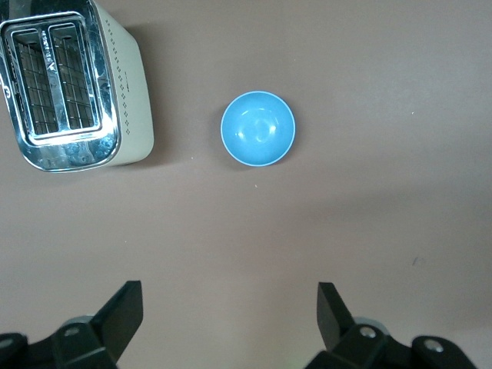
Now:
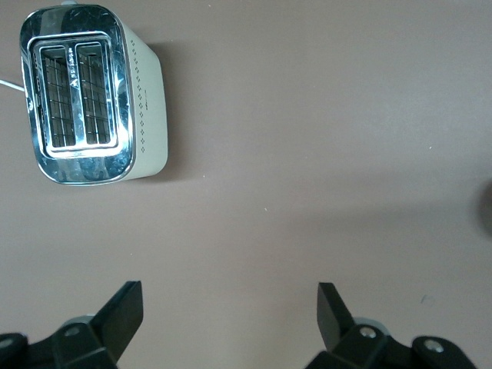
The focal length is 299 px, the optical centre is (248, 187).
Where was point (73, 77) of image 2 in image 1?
[49, 61]
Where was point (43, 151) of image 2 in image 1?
[26, 140]
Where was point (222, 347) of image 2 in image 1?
[223, 325]
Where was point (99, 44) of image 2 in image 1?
[73, 26]
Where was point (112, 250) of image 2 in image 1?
[106, 239]
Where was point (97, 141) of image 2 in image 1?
[80, 126]
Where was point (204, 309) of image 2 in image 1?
[203, 289]
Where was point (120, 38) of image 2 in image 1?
[94, 18]
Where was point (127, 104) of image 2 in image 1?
[108, 85]
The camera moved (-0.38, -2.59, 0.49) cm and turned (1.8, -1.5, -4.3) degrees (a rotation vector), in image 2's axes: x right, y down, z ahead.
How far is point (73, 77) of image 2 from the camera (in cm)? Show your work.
Match in image 1: (49, 61)
Lens distortion: small
Without the rotation = (49, 61) rotated by (-1.8, 1.5, 4.3) degrees = (72, 60)
Shift in y = 60 - 77 = -17 px
Pixels from centre = 60 - 187 = -127 px
Depth = (focal length · move down - pixels from centre · move ahead) / shift = (299 · (-2.59) - (-127) · 0.49) / (-17) = (-774.41 - (-62.23)) / (-17) = -712.18 / (-17) = 41.9 cm
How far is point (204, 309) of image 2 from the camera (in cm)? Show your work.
Match in image 1: (203, 289)
Lens distortion: small
Without the rotation = (203, 289) rotated by (-1.8, 1.5, 4.3) degrees = (203, 296)
Shift in y = 296 - 309 = -13 px
Pixels from centre = 296 - 187 = 109 px
Depth = (focal length · move down - pixels from centre · move ahead) / shift = (299 · (-2.59) - 109 · 0.49) / (-13) = (-774.41 - 53.41) / (-13) = -827.82 / (-13) = 63.7 cm
